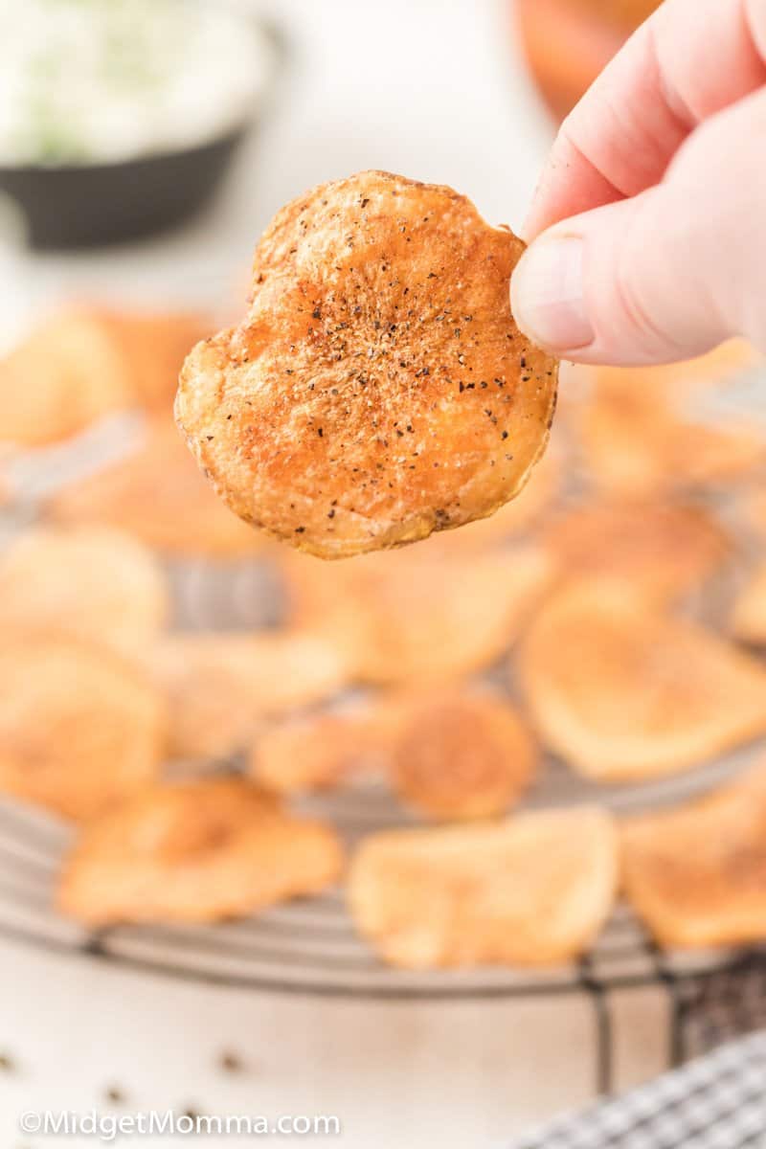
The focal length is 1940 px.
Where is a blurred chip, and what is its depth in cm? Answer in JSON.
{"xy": [194, 856], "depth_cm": 38.4}
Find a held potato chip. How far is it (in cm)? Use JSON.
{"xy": [372, 371], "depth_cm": 25.0}
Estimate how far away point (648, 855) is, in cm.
38.7
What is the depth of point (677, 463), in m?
0.501
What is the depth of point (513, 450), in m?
0.248
